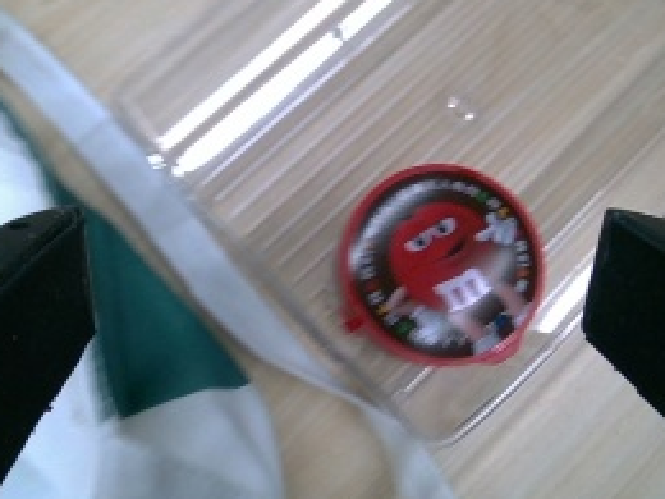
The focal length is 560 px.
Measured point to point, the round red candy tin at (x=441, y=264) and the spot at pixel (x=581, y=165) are 140 mm apart.
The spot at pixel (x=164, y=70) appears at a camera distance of 264 mm.
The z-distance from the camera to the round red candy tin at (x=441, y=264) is 172 mm.
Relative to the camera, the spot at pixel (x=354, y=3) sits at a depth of 278 mm.
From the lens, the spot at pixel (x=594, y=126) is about 276 mm away.
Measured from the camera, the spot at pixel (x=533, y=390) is 253 mm away.
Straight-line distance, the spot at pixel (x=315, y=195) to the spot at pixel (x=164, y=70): 97 mm.
